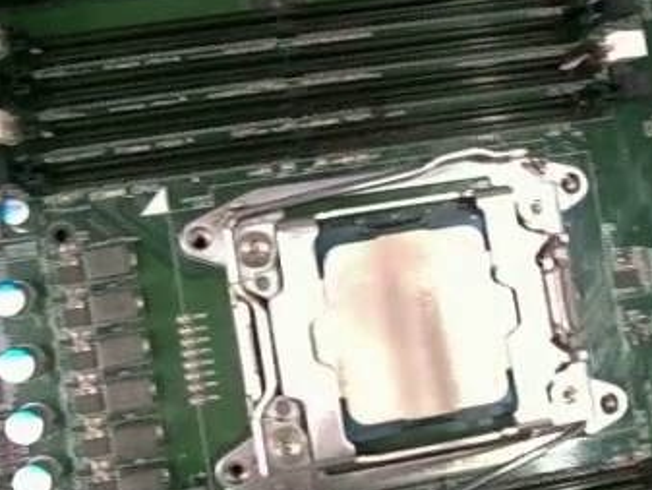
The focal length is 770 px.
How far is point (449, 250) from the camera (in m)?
0.182
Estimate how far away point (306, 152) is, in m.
0.187
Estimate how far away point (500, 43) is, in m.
0.192
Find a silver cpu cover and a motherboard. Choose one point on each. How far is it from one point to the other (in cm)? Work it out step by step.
Silver cpu cover: pixel (413, 324), depth ~ 18.0 cm
Motherboard: pixel (95, 299), depth ~ 17.4 cm
Gap across the image ~ 7.3 cm
Depth gap = 18.0 - 17.4 = 0.6 cm
Distance = sqrt(gap across the image**2 + depth gap**2) = sqrt(7.3**2 + 0.6**2) = 7.3 cm
